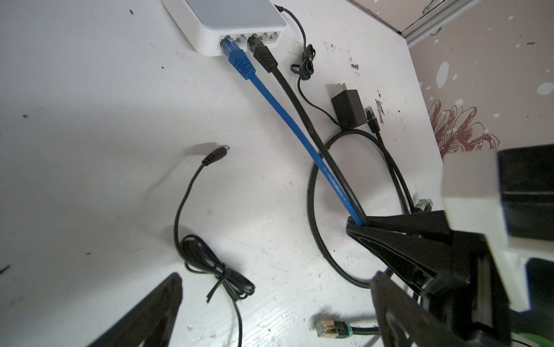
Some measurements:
Checking alignment with the barrel plug at (x=215, y=155): does the arm go left or right?
A: right B: left
=> B: left
Would moving the gripper 50 mm in its pointing direction leave it still before the barrel plug at (x=215, y=155)?
A: No B: Yes
=> B: Yes
How far is the barrel plug at (x=215, y=155) from the tool's pointing line, up or down, in the wrist camera image?
A: up 26 mm B: down 26 mm
=> A: up 26 mm
whats the distance gripper tips -> the blue plug at (x=237, y=60)
A: 91 mm B: 516 mm C: 289 mm D: 162 mm
=> D: 162 mm
Euclidean distance, fingertips → the loose gold-and-green plug at (x=329, y=329)?
A: 143 mm B: 267 mm
=> A: 143 mm
Estimate the straight-line distance from the gripper tips to the black plug at (x=263, y=57).
A: 172 mm B: 293 mm
=> A: 172 mm
